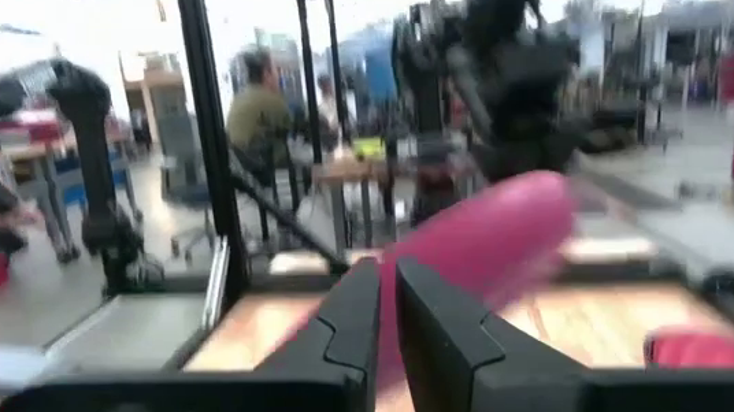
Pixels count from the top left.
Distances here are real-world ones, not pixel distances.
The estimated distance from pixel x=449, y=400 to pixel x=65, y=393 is 0.06 m.
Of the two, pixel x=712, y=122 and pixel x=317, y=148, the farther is pixel x=712, y=122.
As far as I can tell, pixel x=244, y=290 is 0.78 m from the camera.
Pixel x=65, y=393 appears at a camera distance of 0.03 m.
